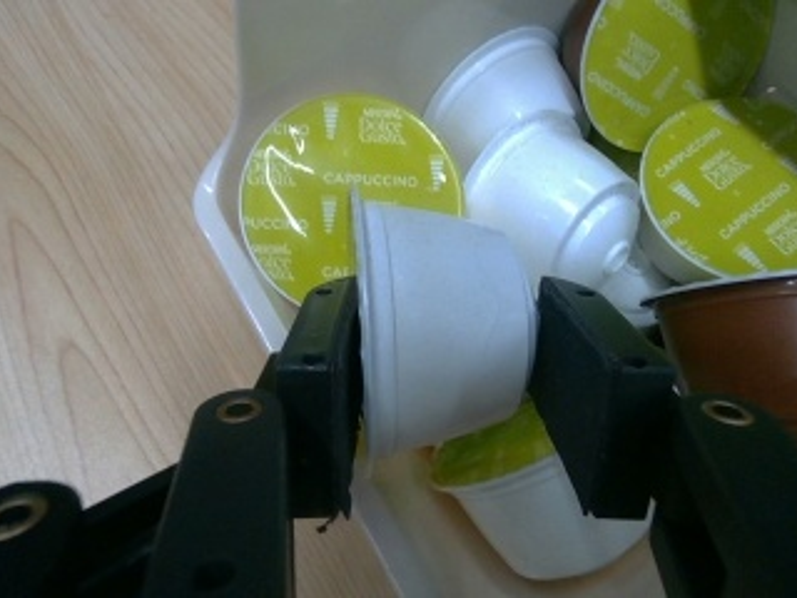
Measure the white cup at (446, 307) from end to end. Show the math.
Physical size ≈ 3.9 cm
Endpoints: (442, 216), (453, 437)
Size in pixels = sqrt((453 - 442)^2 + (437 - 216)^2) = 221 px
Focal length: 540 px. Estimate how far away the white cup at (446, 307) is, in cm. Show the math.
Distance = focal length * physical size / size in pixels = 540 * 3.9 / 221 = 9.5 cm
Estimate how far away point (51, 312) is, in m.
0.168
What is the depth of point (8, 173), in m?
0.186
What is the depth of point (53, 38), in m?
0.215
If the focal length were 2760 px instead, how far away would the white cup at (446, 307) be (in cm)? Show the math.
Distance = focal length * physical size / size in pixels = 2760 * 3.9 / 221 = 48.7 cm
